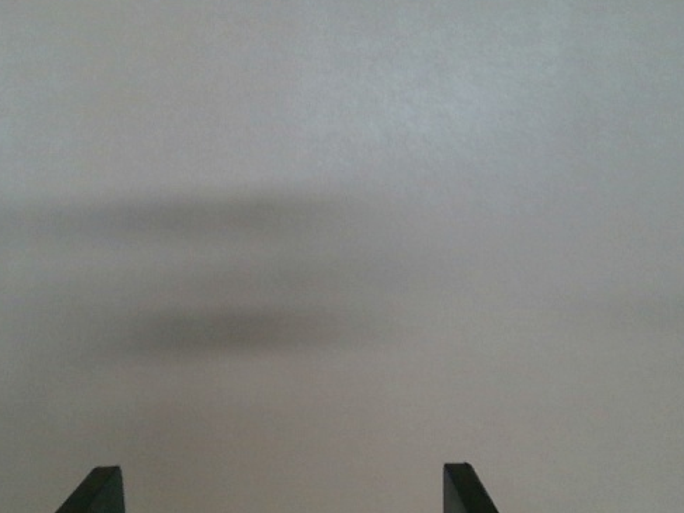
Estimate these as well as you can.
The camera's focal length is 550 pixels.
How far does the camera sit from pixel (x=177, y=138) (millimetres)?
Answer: 417 mm.
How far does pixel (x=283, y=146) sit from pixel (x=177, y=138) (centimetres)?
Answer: 8.2 cm.
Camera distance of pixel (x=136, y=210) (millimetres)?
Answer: 428 mm.
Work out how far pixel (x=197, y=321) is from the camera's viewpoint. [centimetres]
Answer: 44.8 cm.
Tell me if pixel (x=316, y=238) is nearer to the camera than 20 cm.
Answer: Nope.
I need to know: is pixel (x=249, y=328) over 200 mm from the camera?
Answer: Yep.
